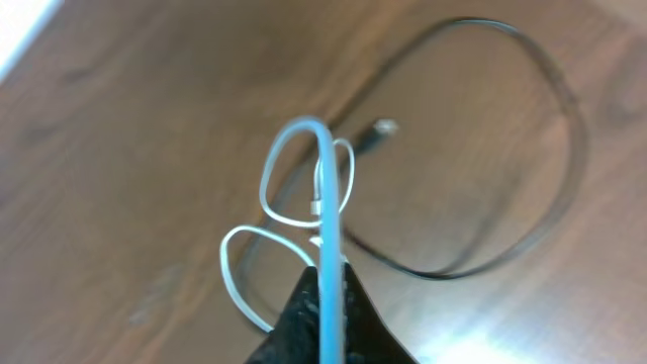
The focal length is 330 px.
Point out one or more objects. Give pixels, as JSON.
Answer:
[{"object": "white cable", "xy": [326, 202]}]

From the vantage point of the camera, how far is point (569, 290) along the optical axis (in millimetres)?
303

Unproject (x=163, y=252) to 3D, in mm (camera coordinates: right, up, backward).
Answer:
(-167, -76, -346)

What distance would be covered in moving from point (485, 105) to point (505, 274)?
16.5 cm

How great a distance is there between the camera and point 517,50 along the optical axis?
32.5cm

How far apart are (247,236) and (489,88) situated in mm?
287

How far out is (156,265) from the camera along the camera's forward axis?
0.346 m

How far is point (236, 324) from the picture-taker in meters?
0.332

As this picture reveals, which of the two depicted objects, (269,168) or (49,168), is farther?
(49,168)

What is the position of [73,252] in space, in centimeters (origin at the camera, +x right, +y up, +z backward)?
(-27.1, -7.9, -35.6)

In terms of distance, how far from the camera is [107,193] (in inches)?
14.07

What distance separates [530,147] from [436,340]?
20.8 centimetres

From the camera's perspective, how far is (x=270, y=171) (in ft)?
1.118

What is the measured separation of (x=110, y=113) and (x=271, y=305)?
0.276 meters

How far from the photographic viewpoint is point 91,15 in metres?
0.377

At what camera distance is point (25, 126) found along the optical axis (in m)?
0.373

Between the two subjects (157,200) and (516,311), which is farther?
(157,200)

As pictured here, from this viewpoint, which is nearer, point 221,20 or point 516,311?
point 516,311
